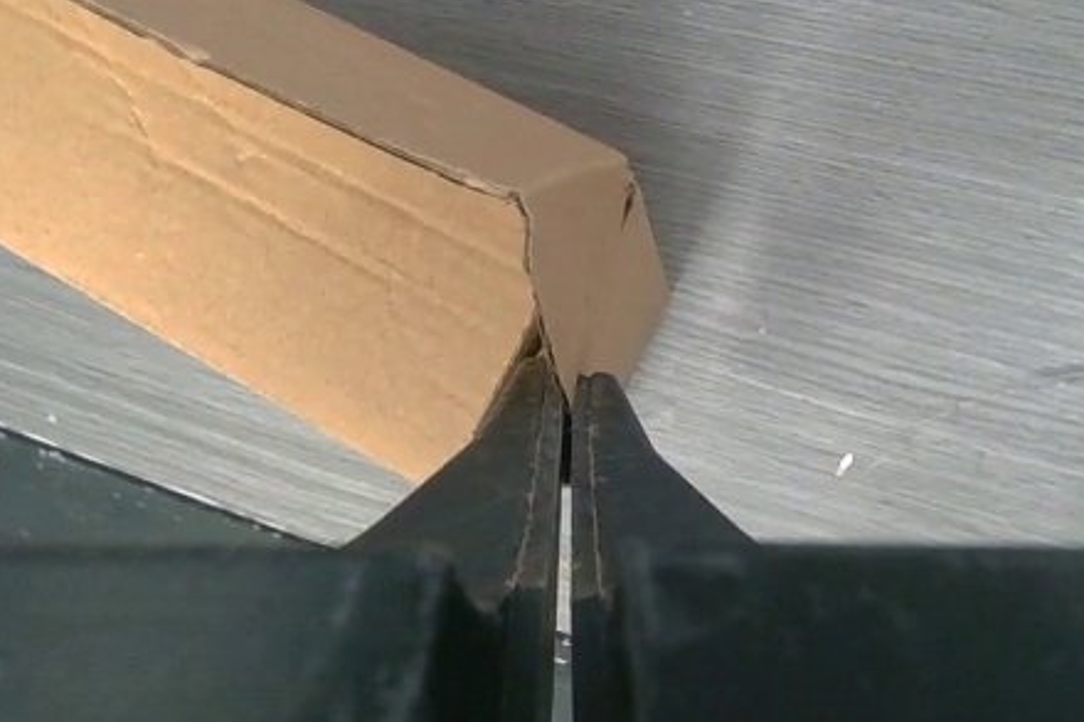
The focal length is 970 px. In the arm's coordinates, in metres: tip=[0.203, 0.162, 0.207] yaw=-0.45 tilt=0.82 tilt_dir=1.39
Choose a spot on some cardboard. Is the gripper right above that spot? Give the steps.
Cardboard: pixel (353, 227)
Going straight down, the gripper lands at: (732, 280)
Error right in the image ≈ -0.042 m
Error up in the image ≈ 0.024 m
Image right, in the arm's axes = (cos(yaw), sin(yaw)) = (cos(-0.45), sin(-0.45)) = (0.900, -0.435)
Image up, in the arm's axes = (-sin(yaw), cos(yaw)) = (0.435, 0.900)
Move = error right × image right + error up × image up = -0.042 × (0.900, -0.435) + 0.024 × (0.435, 0.900) = (-0.027, 0.040) m
Target = tip + move = (0.203, 0.162) + (-0.027, 0.040) = (0.176, 0.202) m
Length of the move = √((-0.027)² + 0.040²) = 0.048 m
Lined up (within 0.02 m)? 0.048 ≥ 0.02, so no
